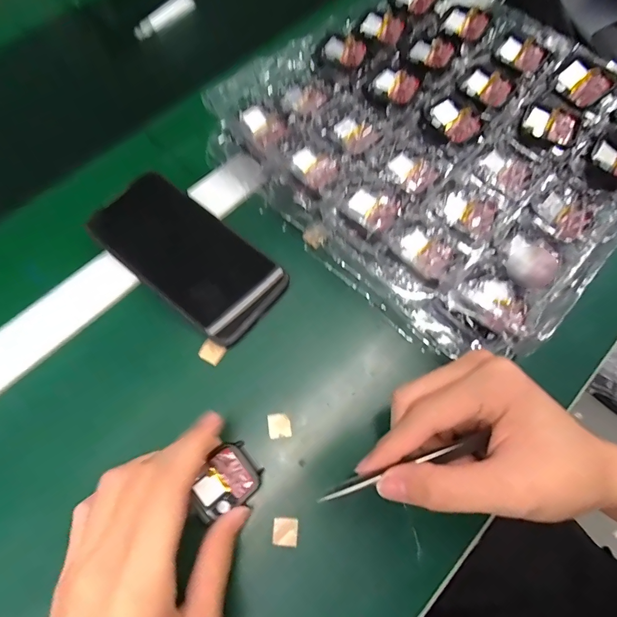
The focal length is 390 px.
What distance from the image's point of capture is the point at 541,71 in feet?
1.093

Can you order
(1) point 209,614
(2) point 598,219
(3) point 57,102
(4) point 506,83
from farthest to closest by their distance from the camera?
1. (3) point 57,102
2. (4) point 506,83
3. (2) point 598,219
4. (1) point 209,614

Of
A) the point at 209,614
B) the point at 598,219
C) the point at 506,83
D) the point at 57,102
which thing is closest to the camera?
the point at 209,614

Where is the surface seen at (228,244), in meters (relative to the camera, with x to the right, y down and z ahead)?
(-0.063, -0.051, 0.309)

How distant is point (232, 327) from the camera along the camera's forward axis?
0.970ft

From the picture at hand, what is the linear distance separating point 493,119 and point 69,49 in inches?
28.83

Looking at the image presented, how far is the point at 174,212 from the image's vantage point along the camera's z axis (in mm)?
306

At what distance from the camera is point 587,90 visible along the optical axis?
12.35 inches

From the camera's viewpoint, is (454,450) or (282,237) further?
(282,237)

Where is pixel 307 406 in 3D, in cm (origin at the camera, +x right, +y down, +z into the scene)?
(-0.1, 7.0, 27.9)

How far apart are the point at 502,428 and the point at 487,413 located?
0.012 metres

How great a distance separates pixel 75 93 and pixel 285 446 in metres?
0.797

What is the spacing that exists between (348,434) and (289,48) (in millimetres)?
321

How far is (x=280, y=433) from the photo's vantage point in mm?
271

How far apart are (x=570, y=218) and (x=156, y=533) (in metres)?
0.327

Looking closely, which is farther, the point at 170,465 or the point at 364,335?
the point at 364,335

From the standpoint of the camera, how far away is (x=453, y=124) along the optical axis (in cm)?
30.8

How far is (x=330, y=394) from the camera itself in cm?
28.3

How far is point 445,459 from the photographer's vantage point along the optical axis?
0.734ft

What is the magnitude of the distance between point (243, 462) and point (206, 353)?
83 millimetres

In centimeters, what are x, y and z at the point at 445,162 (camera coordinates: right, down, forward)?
(10.4, -11.0, 29.5)

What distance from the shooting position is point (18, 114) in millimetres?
704

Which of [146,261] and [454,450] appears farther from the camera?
[146,261]
